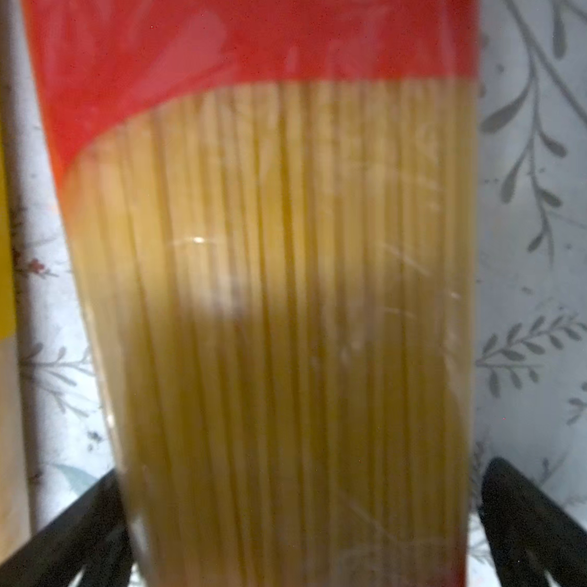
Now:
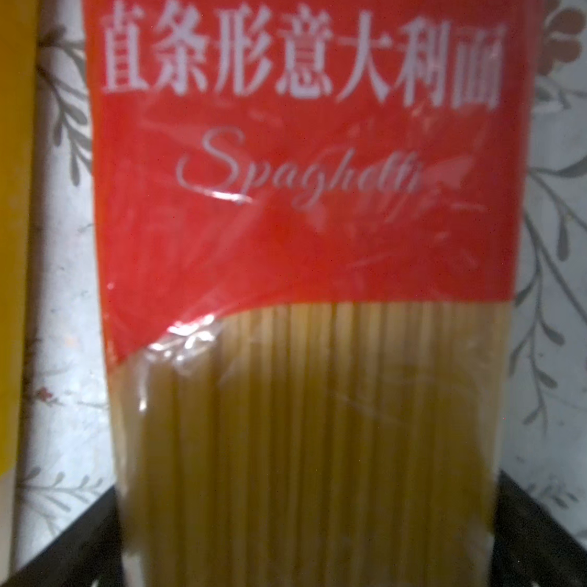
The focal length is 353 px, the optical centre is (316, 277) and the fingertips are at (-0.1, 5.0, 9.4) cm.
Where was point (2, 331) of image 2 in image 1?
out of view
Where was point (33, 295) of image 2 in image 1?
[11, 160]
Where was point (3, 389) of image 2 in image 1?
out of view
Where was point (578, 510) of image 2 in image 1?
out of view
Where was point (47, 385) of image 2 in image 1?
[38, 256]
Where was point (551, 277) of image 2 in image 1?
[548, 80]
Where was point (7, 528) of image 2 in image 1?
[16, 404]
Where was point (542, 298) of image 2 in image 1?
[539, 105]
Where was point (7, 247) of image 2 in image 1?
out of view
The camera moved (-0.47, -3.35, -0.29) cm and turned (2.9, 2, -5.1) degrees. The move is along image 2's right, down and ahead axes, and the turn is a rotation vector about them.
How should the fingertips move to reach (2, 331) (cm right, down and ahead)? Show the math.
Match in image 1: out of view, so can't triangulate
Depth ≈ 7.8 cm
Right of the camera = (x − centre x) × depth / focal length = (2 − 316) × 7.8 / 353 = -6.9 cm
Down from the camera = (y − centre y) × depth / focal length = (331 − 277) × 7.8 / 353 = 1.2 cm
From the fingertips = (right, down, depth) − fingertips = (-6.9, 1.2, 7.8) − (-0.1, 5.0, 9.4) = (-6.8, -3.8, -1.6) cm
Between the fingers? no
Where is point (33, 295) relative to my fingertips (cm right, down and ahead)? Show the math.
Match in image 1: (11, 160)
Lens distortion: small
Without the rotation = (11, 160) rotated by (-2.9, -2, 5.1) degrees = (6, 149)
Parallax in y = 149 − 295 = -146 px
Pixels from centre = 149 − 277 = -128 px
Depth = (focal length × move down − pixels from centre × move ahead) / parallax = (353 × (-3.35) − (-128) × (-0.29)) / (-146) = (-1182.55 − 37.12) / (-146) = -1219.67 / (-146) = 8.4 cm
Right of the camera = (x − centre x) × depth / focal length = (33 − 316) × 8.4 / 353 = -6.7 cm
Down from the camera = (y − centre y) × depth / focal length = (295 − 277) × 8.4 / 353 = 0.4 cm
From the fingertips = (right, down, depth) − fingertips = (-6.7, 0.4, 8.4) − (-0.1, 5.0, 9.4) = (-6.6, -4.6, -1.0) cm
Between the fingers? no
